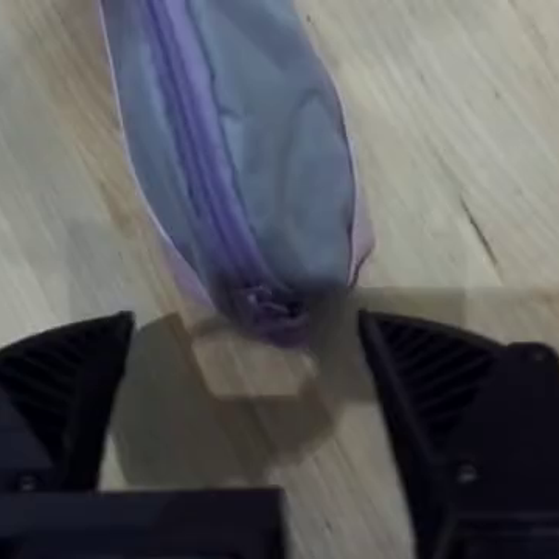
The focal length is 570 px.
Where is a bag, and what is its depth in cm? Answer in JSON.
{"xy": [232, 121], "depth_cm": 17.2}
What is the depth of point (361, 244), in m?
0.237
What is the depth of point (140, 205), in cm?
25.8
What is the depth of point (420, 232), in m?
0.241
